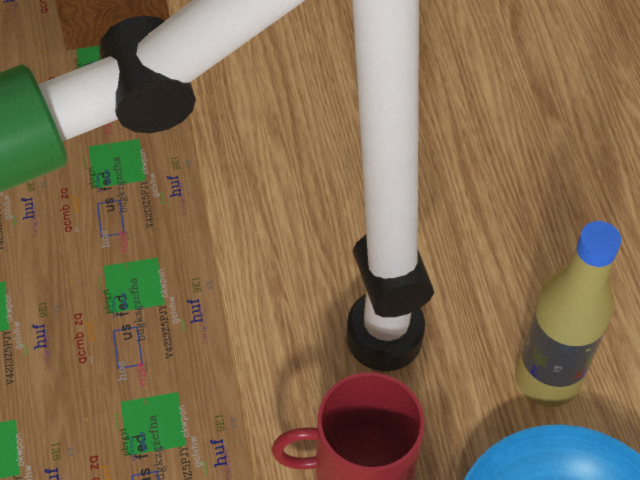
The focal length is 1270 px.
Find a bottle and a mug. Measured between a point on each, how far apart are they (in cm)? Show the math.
Bottle: pixel (569, 320), depth ≈ 99.9 cm
Mug: pixel (361, 431), depth ≈ 110.0 cm
Offset in the image plane ≈ 19.1 cm
Depth offset = 110.0 − 99.9 = 10.1 cm
Straight-line distance = √(offset in the image plane² + depth offset²) = √(19.1² + 10.1²) = 21.6 cm
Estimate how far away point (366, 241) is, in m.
1.04
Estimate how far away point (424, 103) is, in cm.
130.1
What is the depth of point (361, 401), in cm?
106.0
